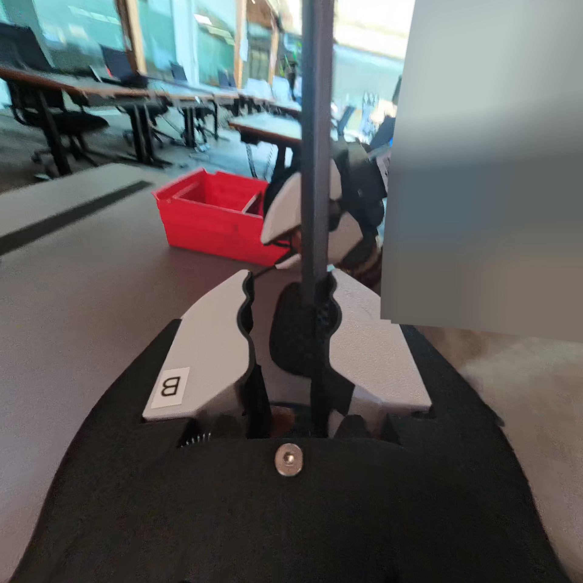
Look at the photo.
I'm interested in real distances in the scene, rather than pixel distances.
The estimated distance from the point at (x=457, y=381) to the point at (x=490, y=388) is 17.3 cm.
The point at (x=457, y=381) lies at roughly 6.9 cm from the camera.
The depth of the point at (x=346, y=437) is 5.6 cm.
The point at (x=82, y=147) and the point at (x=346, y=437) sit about 334.5 cm from each other.
